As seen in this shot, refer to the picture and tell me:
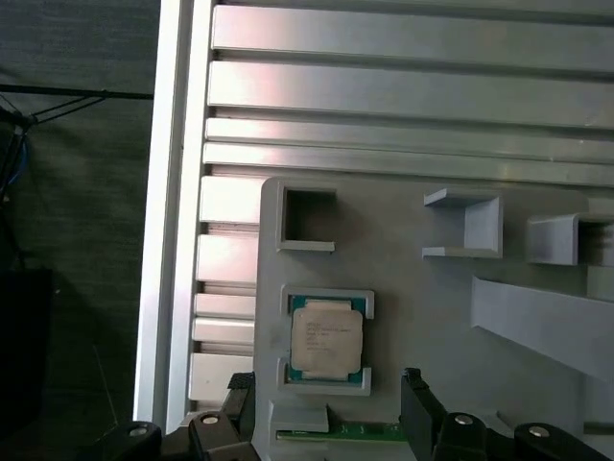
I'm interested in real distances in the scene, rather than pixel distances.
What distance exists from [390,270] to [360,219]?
0.039 meters

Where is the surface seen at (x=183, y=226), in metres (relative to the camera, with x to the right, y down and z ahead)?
(-0.082, -0.006, 0.258)

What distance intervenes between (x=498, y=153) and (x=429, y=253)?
0.296ft

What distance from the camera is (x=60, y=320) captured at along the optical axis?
43.26 inches

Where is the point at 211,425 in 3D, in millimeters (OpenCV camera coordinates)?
(-25, 51, 102)

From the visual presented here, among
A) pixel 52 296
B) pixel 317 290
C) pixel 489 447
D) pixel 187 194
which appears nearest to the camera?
pixel 489 447

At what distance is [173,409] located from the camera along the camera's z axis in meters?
0.255

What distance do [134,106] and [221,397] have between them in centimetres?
110.2

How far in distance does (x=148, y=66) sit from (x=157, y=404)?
114.7 cm

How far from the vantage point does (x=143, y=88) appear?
114.1cm

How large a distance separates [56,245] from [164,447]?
1231 millimetres

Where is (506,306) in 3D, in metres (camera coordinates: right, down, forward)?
(0.112, 0.040, 0.211)

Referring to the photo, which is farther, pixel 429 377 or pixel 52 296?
pixel 52 296

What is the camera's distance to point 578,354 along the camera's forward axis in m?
0.153

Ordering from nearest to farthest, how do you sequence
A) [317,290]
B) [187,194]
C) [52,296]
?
[317,290] → [187,194] → [52,296]

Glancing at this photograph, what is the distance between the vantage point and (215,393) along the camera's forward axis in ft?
0.835

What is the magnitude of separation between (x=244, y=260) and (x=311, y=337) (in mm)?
68

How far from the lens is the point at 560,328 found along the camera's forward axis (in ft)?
0.542

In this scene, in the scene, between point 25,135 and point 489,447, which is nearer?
point 489,447

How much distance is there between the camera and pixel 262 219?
9.91 inches

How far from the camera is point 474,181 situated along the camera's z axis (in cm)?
25.9

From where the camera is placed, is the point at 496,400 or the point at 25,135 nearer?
the point at 496,400

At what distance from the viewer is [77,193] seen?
3.689 feet
